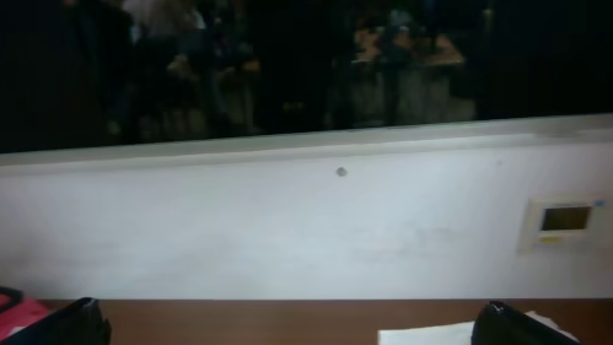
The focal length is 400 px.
how far is it point (178, 317) to point (503, 20)
Report lengths in inches. Just the number.
34.2
Which lies at a shorter distance from the camera: point (504, 238) or point (503, 20)?
point (503, 20)
I'd like the distance from the camera to point (178, 317). Report lengths in inches. Just the number.
35.1
